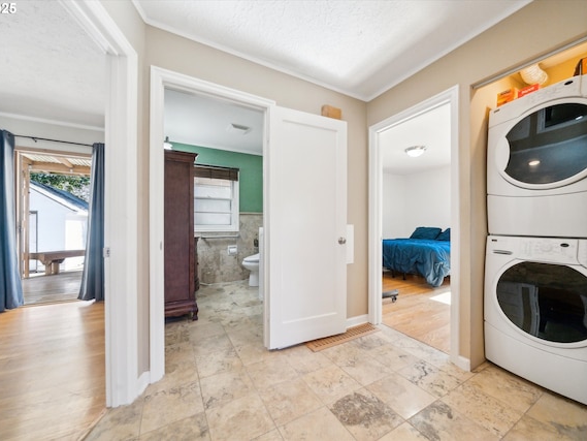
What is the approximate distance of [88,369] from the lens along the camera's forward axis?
1696mm

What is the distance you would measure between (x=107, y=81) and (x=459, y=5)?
82.7 inches

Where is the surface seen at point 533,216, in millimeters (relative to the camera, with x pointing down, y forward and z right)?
(-27, 1407, 1520)

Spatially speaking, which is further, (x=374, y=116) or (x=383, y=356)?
(x=374, y=116)

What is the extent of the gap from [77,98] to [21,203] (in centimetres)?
183

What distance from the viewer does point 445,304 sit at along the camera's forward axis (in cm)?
293

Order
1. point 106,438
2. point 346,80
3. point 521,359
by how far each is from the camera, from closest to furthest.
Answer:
point 106,438 < point 521,359 < point 346,80

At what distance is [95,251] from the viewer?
3.16m

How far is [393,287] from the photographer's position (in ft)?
12.2

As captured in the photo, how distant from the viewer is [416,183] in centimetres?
611

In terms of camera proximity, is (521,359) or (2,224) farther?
(2,224)

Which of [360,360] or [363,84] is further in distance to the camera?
[363,84]

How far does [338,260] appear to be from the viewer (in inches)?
83.8

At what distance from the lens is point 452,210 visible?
1.67m

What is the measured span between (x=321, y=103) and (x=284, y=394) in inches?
91.4

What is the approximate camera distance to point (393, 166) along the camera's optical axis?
18.2ft

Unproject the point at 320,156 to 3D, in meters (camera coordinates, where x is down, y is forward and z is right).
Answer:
(-0.57, 2.05, 0.24)

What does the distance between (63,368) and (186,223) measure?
137 centimetres

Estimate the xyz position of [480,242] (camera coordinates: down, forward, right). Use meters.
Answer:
(0.16, 1.63, 1.36)

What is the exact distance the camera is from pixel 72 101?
2669 mm

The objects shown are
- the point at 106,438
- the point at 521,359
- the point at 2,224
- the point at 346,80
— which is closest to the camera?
the point at 106,438

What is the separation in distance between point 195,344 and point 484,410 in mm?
2020

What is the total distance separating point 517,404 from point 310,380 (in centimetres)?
119
